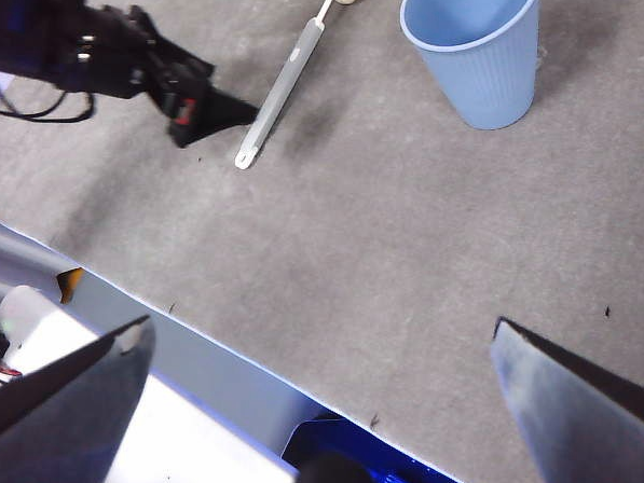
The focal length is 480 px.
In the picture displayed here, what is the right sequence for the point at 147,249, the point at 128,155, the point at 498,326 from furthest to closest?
the point at 128,155 > the point at 147,249 > the point at 498,326

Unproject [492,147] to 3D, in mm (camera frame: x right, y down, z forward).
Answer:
(129, -71, 366)

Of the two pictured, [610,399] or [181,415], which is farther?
[181,415]

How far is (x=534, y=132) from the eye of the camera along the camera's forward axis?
355mm

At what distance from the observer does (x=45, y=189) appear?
2.050 feet

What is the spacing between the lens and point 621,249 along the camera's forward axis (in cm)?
30.3

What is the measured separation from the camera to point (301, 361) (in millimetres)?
377

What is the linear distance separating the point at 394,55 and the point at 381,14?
0.184 feet

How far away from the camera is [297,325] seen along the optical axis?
0.389 metres

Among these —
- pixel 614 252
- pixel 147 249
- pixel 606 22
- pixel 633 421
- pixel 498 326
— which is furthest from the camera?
pixel 147 249

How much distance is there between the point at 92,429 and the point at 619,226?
1.040 feet

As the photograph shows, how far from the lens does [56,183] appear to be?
0.618 meters

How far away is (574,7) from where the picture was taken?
14.84 inches

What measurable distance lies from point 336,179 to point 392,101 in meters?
0.085

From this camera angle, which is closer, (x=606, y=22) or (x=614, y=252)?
(x=614, y=252)

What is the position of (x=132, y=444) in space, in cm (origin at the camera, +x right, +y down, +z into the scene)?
(-16.4, 17.6, 42.6)

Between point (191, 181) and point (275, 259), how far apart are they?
5.86 inches

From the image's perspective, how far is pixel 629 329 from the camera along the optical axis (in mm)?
286

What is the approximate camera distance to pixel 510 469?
290mm

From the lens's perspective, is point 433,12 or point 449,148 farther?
point 449,148

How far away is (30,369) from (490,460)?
46.0 cm

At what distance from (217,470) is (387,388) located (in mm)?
153

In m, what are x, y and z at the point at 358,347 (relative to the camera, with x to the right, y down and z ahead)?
(0.027, 0.078, 0.359)
